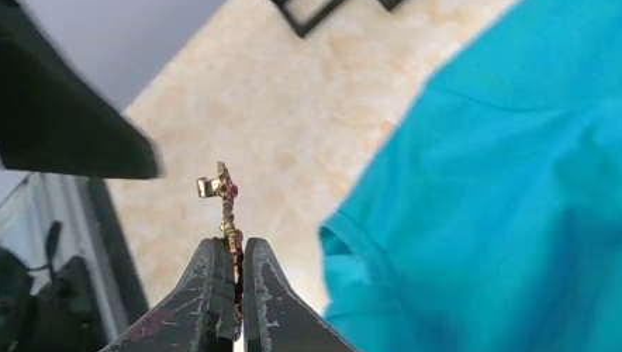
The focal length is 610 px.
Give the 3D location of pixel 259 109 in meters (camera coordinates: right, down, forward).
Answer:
(-0.048, -0.061, 0.553)

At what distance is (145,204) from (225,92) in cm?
13.6

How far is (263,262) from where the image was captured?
0.12 meters

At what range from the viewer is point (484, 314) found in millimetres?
310

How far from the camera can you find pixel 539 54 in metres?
0.41

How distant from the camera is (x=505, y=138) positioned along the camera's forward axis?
38.5cm

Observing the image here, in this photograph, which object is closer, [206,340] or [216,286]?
[206,340]

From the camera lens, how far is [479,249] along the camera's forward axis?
338 millimetres

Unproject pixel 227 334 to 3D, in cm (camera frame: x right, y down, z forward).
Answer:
(-1.3, 2.3, 8.9)

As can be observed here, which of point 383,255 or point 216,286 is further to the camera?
point 383,255

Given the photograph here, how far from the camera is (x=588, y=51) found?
0.39m

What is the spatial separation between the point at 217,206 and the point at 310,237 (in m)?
0.11

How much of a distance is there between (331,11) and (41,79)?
1.307ft

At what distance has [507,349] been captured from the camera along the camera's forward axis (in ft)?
0.99

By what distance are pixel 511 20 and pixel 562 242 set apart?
185mm

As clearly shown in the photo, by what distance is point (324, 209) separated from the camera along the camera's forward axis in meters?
0.46

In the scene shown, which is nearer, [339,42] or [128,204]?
[339,42]
